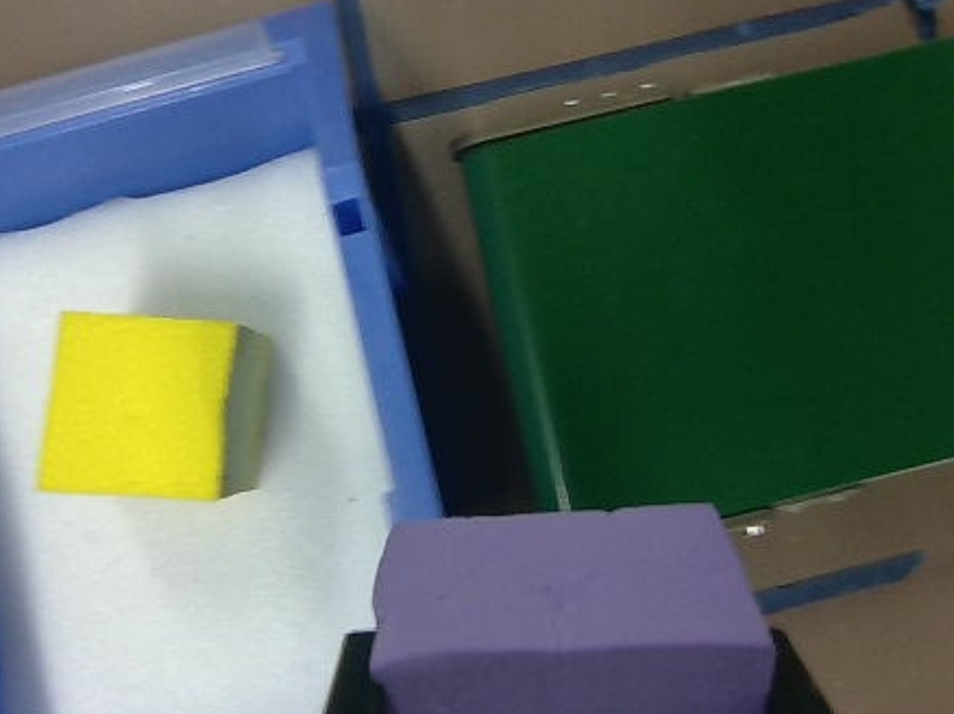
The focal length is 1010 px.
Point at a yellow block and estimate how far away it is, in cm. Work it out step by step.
Position in the image: (140, 388)
Edges: (130, 494), (147, 318)
Apparent span = √((147 − 130)² + (494 − 318)²) = 177 px
Real span ≈ 5.7 cm
Distance = focal length × real span ÷ apparent span = 1010 × 5.7 ÷ 177 = 32.5 cm
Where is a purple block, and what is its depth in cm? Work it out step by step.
Position in the image: (571, 662)
Edges: (375, 675), (769, 675)
Apparent span = 769 − 375 = 394 px
Real span ≈ 5.2 cm
Distance = focal length × real span ÷ apparent span = 1010 × 5.2 ÷ 394 = 13.3 cm
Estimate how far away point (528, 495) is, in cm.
42.0
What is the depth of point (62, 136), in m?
0.369
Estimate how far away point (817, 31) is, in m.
0.440
